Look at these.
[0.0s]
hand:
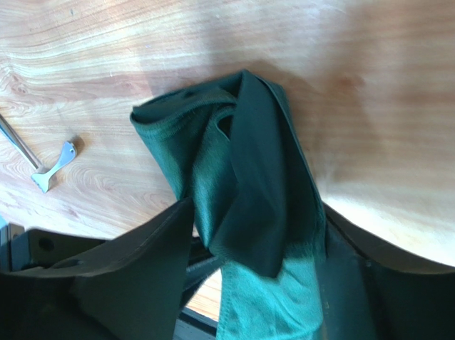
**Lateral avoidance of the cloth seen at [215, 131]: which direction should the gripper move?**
right

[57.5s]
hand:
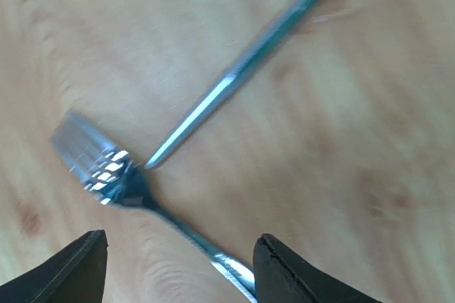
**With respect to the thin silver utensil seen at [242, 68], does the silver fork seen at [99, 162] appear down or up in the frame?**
down

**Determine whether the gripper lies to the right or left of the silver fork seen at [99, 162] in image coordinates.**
right

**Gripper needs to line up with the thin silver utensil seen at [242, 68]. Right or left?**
right

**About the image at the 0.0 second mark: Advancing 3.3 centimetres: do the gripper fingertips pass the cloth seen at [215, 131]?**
yes

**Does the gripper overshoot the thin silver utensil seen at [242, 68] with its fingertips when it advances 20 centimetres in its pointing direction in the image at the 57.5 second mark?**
yes

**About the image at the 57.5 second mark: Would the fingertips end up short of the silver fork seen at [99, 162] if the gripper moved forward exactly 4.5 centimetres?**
yes

